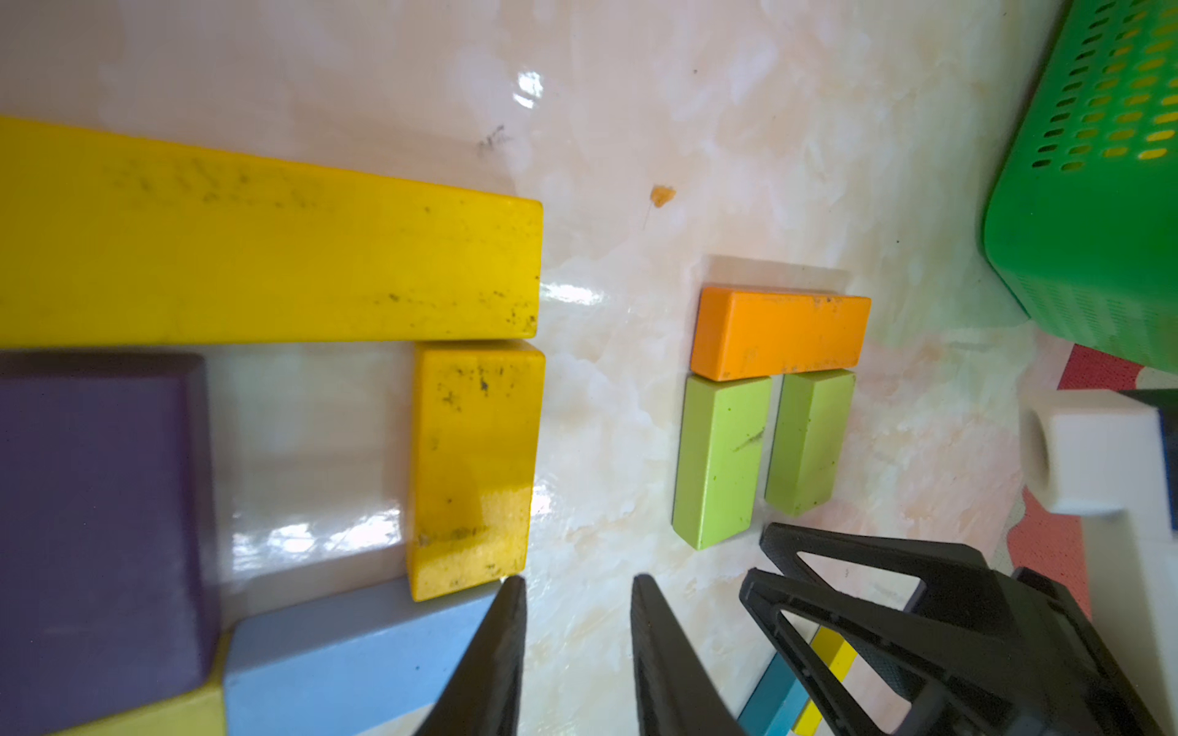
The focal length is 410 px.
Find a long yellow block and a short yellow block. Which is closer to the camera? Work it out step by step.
Long yellow block: at (269, 256), depth: about 7.0 cm
Short yellow block: at (473, 472), depth: about 9.9 cm
Comparison: 7.0 < 9.9
Answer: long yellow block
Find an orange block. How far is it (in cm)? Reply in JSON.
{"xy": [778, 331], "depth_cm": 14.6}
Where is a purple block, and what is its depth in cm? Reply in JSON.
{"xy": [97, 497], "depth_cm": 6.7}
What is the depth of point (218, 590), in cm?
9.0
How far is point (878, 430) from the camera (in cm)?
23.7
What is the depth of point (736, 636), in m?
0.212
